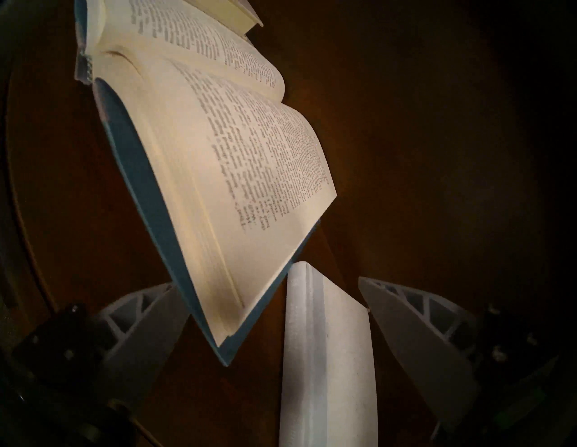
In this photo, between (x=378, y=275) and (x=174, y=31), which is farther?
(x=378, y=275)

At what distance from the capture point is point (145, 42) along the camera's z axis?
0.318 feet

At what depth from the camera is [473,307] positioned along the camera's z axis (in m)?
0.261

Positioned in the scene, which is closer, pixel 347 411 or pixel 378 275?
pixel 347 411

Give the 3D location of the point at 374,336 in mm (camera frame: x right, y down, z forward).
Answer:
(148, 188, 339)

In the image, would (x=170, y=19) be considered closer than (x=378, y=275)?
Yes

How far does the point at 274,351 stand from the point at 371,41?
1.099 ft

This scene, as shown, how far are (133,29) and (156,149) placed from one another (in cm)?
8.3

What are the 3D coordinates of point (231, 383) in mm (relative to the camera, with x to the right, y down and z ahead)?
(-31, 96, 119)

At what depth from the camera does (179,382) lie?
96 millimetres

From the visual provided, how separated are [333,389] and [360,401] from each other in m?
0.077

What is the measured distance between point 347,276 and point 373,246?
0.061 meters

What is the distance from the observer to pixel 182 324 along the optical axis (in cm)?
8.8

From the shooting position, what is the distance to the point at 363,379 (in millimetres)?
233

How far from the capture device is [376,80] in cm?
23.7

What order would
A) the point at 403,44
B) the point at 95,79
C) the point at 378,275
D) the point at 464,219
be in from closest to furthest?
the point at 95,79
the point at 403,44
the point at 464,219
the point at 378,275

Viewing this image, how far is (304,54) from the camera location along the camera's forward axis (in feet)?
0.847

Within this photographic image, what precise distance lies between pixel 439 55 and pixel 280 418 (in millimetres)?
378

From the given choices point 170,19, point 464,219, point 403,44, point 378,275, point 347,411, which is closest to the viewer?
point 170,19

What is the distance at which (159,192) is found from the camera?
0.266 ft

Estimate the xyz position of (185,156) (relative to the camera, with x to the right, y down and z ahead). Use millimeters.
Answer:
(-39, -26, 83)

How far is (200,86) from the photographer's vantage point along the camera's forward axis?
100mm

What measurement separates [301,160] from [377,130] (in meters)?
0.128
